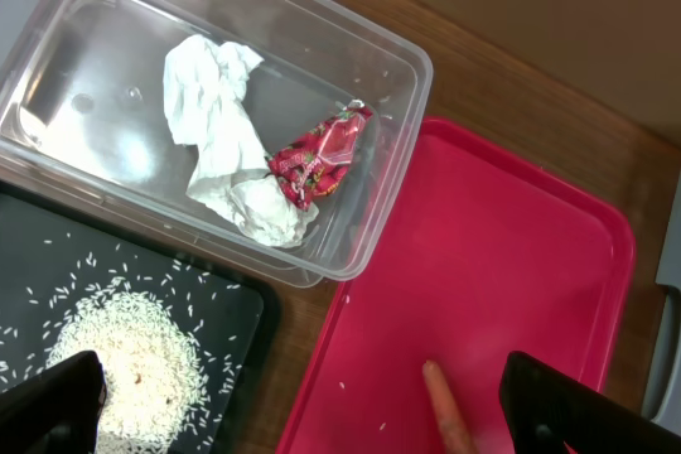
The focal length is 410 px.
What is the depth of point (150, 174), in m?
0.351
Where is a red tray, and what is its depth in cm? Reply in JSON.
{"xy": [494, 278], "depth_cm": 41.5}
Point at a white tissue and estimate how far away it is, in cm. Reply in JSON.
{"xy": [208, 68], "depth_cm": 33.4}
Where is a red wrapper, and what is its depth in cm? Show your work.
Location: (309, 165)
Endpoints: (312, 130), (343, 176)
Size in pixels = √((343 - 312)² + (176 - 130)²) = 55 px
Real size ≈ 5.0 cm
Distance from the camera = focal length · real size / size in pixels = 410 · 5.0 / 55 = 37.3 cm
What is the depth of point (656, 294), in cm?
45.8
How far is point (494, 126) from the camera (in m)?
0.435
